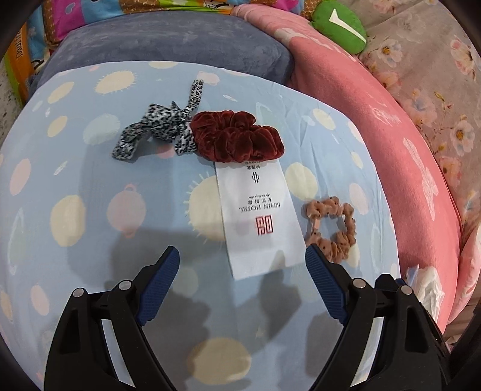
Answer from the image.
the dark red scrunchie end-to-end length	76 mm
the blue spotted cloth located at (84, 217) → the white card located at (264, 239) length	160 mm
